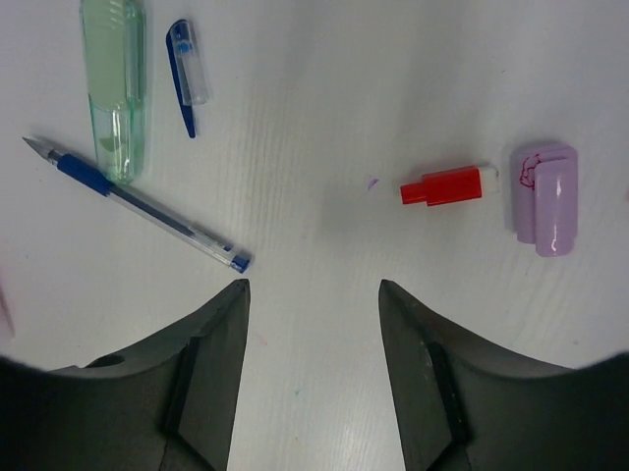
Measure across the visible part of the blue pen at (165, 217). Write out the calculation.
True size ≈ 13.9 cm
Opposite edges: (24, 139), (248, 264)
Size in the image = √((248 - 24)² + (264 - 139)²) = 257 px
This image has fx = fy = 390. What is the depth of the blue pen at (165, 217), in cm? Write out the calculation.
Distance = focal length · true size / size in the image = 390 · 13.9 / 257 = 21.1 cm
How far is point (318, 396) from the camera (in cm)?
22.8
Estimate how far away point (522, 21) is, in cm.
14.9
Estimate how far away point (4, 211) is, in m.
0.226
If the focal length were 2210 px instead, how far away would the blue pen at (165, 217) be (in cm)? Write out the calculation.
Distance = focal length · true size / size in the image = 2210 · 13.9 / 257 = 119.5 cm
